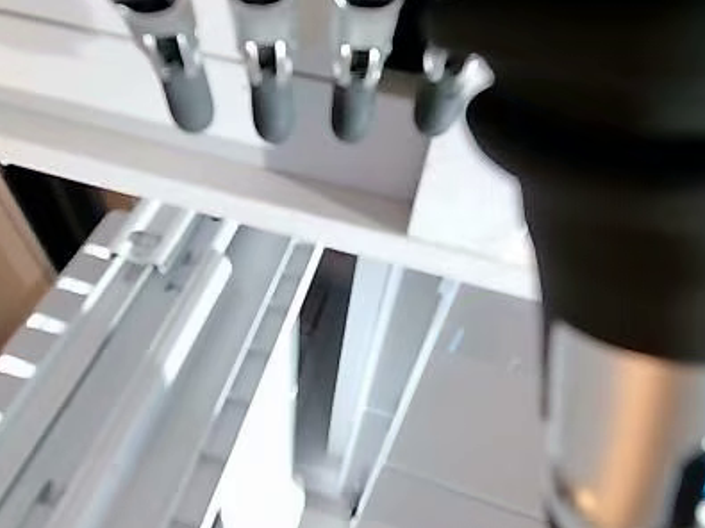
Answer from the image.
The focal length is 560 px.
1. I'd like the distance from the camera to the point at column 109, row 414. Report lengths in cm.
29.8 cm
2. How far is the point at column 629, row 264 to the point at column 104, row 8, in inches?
10.4 in
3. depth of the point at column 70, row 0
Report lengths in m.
0.255 m
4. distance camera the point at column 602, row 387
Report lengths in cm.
7.3 cm
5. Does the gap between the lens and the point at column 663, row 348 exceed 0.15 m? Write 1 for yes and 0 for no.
0
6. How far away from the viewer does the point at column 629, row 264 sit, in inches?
2.4 in
